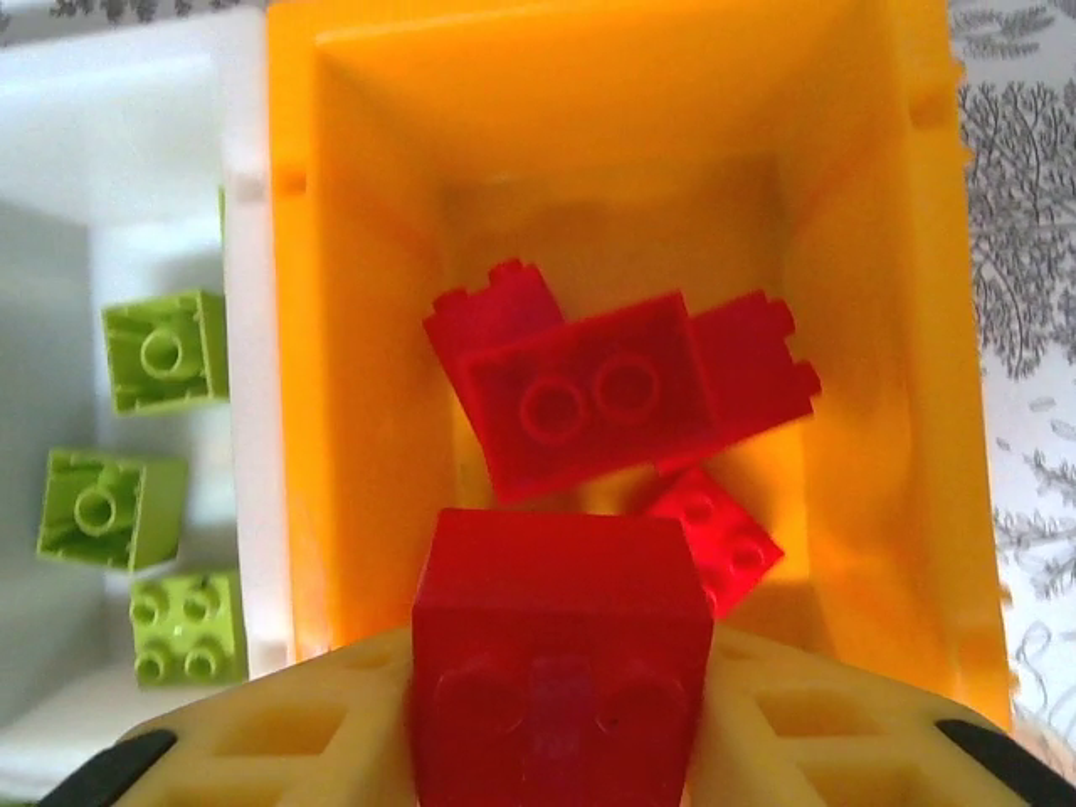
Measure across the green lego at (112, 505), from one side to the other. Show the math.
Physical size ≈ 3.2 cm
Edges: (105, 564), (119, 456)
Size in pixels = √((119 − 105)² + (564 − 456)²) = 109 px
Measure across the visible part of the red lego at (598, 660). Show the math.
Physical size ≈ 3.1 cm
Edges: (413, 657), (704, 662)
Size in pixels = √((704 − 413)² + (662 − 657)²) = 291 px
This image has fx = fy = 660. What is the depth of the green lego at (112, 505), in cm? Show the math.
Depth = focal length × physical size ÷ size in pixels = 660 × 3.2 ÷ 109 = 19.4 cm
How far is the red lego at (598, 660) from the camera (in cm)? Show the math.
Depth = focal length × physical size ÷ size in pixels = 660 × 3.1 ÷ 291 = 7.0 cm
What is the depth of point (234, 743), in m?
0.06
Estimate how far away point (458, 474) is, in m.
0.19
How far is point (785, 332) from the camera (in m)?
0.15
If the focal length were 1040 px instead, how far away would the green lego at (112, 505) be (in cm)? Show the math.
Depth = focal length × physical size ÷ size in pixels = 1040 × 3.2 ÷ 109 = 30.5 cm
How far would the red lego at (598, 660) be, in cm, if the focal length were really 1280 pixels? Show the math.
Depth = focal length × physical size ÷ size in pixels = 1280 × 3.1 ÷ 291 = 13.6 cm
